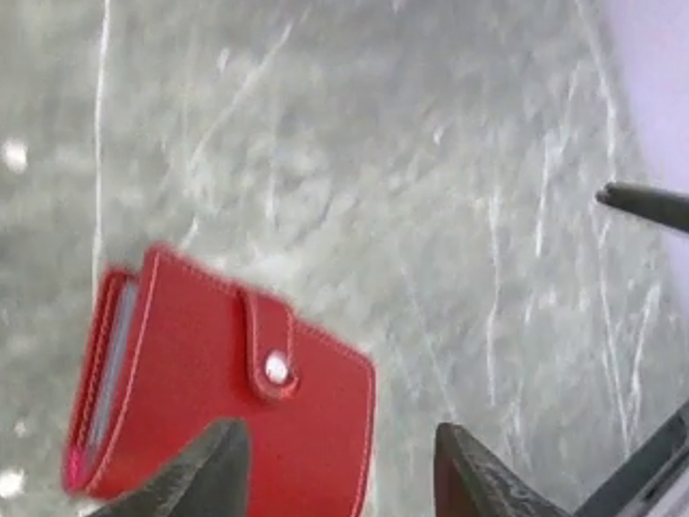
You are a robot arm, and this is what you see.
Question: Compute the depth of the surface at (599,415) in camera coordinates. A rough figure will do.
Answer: It's 487 mm away.

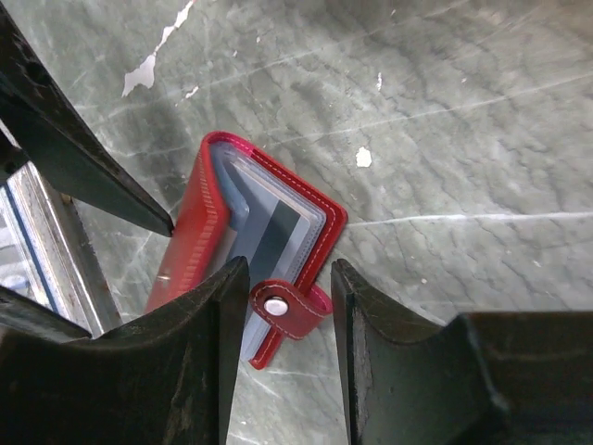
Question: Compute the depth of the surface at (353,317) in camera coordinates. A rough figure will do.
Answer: It's 86 mm away.

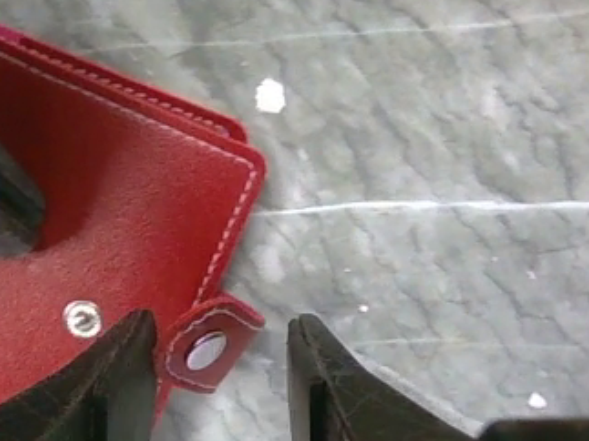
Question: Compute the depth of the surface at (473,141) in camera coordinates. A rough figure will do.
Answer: It's 164 mm away.

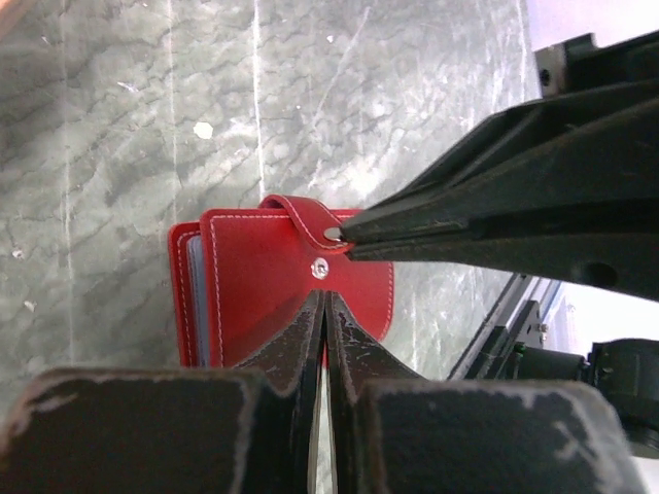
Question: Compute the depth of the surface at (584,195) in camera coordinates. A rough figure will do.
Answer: It's 97 mm away.

